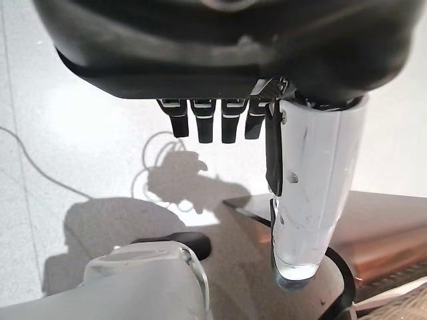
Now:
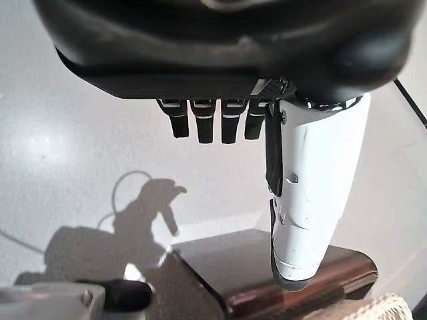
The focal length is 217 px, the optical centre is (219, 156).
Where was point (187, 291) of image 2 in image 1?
[245, 244]
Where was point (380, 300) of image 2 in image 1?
out of view
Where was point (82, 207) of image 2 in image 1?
[133, 158]
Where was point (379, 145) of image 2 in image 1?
out of view
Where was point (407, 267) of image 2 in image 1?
out of view
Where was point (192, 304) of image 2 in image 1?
[251, 257]
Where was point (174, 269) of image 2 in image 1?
[231, 222]
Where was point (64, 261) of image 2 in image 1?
[122, 211]
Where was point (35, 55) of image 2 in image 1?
out of view
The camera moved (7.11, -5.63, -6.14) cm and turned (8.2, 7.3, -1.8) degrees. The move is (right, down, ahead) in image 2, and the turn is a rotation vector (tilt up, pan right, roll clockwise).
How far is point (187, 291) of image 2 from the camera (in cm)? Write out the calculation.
Match in image 1: (245, 244)
Lens distortion: small
Corrected for the turn = (245, 244) rotated by (-8.2, -7.3, 1.8) degrees = (215, 282)
Shift in x = 215 - 187 = 28 px
Pixels from centre = 215 - 219 = -4 px
Depth = (focal length × move right - pixels from centre × move ahead) / shift = (217 × 7.11 - (-4) × (-6.14)) / 28 = (1542.87 - 24.56) / 28 = 1518.31 / 28 = 54.2 cm
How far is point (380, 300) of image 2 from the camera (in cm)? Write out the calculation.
Match in image 1: out of view, so can't triangulate
Depth ≈ 27.7 cm
